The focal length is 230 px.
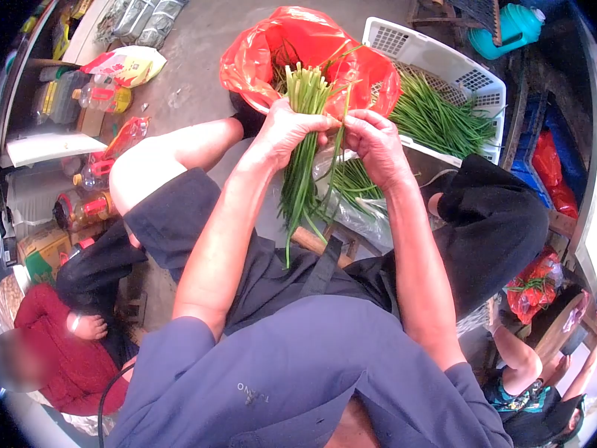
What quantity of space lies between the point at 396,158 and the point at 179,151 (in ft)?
1.117

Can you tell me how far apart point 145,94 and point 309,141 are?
764 millimetres

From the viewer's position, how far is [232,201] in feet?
0.898

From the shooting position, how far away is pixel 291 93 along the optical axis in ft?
0.838

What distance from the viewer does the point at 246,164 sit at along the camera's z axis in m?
0.269

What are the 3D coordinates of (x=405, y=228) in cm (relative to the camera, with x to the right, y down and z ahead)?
(15.1, 0.6, 30.0)

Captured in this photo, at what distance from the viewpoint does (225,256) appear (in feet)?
0.917

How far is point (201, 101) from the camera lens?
62.0 cm

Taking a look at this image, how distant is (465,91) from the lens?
53.1 centimetres

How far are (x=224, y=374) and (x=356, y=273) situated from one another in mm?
277

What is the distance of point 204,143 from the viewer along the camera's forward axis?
1.268 ft

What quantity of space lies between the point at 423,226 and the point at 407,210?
1.28 inches

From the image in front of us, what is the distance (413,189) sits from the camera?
289mm

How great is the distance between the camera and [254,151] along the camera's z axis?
10.53 inches

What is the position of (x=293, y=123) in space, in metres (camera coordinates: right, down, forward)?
(-0.007, -0.125, 0.266)

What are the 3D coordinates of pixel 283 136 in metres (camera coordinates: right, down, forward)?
(-0.019, -0.107, 0.267)

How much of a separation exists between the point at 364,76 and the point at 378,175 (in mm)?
284

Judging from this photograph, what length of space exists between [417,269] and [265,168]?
24.6cm
